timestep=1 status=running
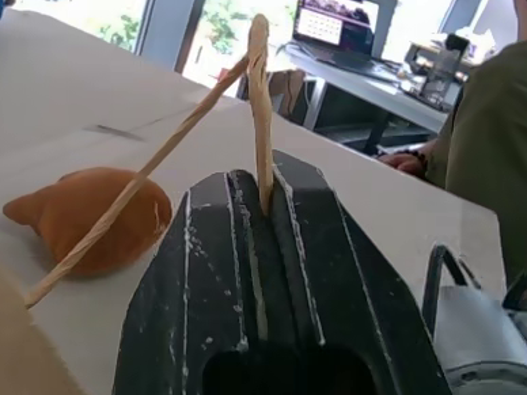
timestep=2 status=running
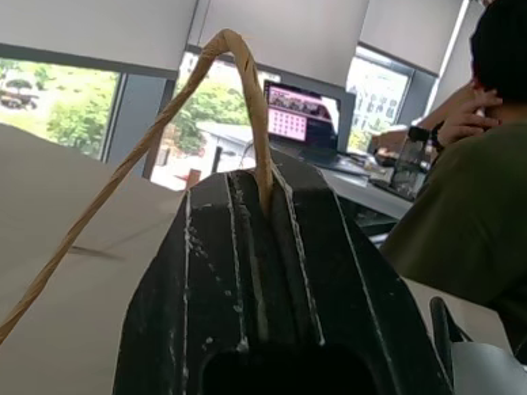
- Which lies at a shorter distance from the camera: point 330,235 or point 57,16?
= point 330,235
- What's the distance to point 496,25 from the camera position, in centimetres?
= 95.3
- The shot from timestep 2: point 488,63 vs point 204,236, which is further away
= point 488,63
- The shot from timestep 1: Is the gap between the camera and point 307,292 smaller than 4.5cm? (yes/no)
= no
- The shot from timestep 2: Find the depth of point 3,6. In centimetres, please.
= 93.5
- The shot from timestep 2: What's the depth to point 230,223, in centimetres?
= 7.3
